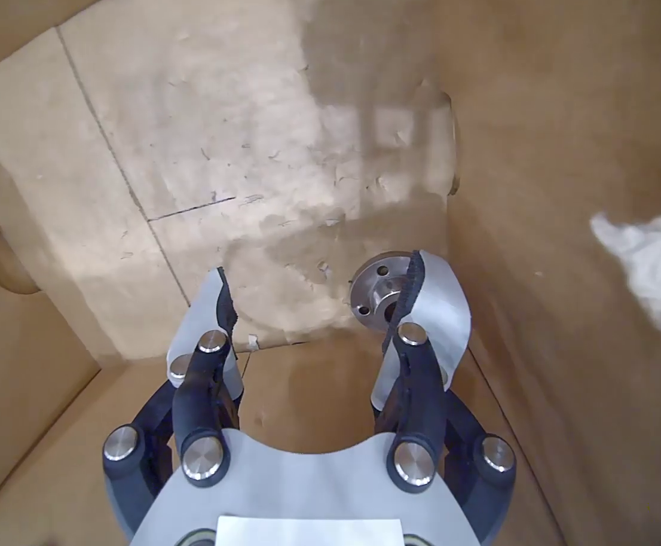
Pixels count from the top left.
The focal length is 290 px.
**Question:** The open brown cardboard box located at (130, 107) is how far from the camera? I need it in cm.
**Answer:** 13.7

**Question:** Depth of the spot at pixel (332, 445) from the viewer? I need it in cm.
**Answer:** 14.5

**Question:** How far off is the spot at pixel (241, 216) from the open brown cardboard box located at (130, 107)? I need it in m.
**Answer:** 0.079

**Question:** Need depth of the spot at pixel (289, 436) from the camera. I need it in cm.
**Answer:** 15.4

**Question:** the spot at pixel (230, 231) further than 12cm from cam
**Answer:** Yes

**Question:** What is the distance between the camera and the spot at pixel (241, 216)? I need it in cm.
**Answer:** 16.3

